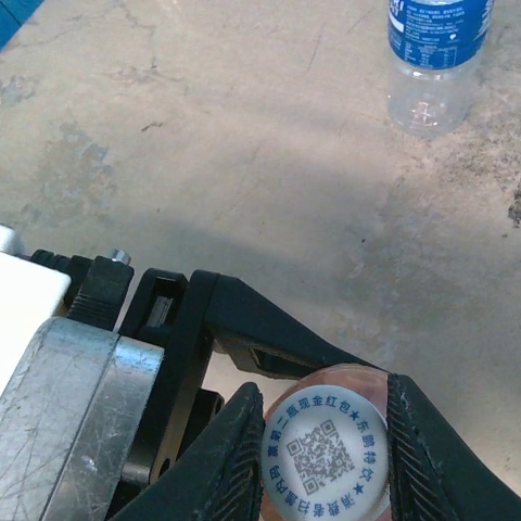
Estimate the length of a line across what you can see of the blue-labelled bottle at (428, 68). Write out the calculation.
Actual size ≈ 5.7 cm
Opposite edges: (391, 68), (475, 68)
Size in pixels = 475 - 391 = 84 px
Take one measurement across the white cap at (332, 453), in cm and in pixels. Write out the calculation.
Actual size ≈ 2.6 cm
Opposite edges: (262, 453), (386, 453)
Size in pixels = 386 - 262 = 124 px
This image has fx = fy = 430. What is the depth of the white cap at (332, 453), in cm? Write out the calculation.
Depth = focal length * actual size / size in pixels = 430 * 2.6 / 124 = 9.0 cm
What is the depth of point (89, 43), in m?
0.466
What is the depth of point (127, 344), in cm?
10.1
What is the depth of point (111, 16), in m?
0.479
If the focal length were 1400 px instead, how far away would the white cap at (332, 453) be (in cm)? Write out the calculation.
Depth = focal length * actual size / size in pixels = 1400 * 2.6 / 124 = 29.4 cm
